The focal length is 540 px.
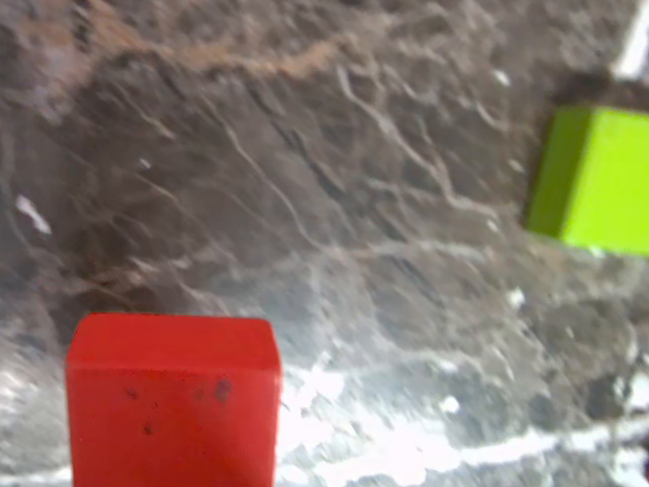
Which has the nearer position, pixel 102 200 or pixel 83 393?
pixel 83 393

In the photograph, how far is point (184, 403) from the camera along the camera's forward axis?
0.07 meters

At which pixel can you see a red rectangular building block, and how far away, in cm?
(171, 470), 7.3 cm

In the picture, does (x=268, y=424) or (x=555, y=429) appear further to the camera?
(x=555, y=429)

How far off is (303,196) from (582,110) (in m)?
0.06

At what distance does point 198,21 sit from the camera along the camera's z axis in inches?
4.53

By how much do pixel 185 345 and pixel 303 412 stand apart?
77 mm

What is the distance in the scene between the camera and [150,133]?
0.381 feet

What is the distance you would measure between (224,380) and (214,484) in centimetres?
1.6

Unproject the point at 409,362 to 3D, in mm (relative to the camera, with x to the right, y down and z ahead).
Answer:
(20, 29, 151)

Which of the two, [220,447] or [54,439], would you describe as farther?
[54,439]

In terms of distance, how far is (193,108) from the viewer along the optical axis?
0.388ft

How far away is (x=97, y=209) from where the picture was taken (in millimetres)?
115

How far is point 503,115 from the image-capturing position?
0.14 metres

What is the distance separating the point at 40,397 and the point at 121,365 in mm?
69

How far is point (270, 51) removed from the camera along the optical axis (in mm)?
122

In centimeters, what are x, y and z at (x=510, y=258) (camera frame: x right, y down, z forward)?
(4.4, 0.4, 15.3)

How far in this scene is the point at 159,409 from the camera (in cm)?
7.0
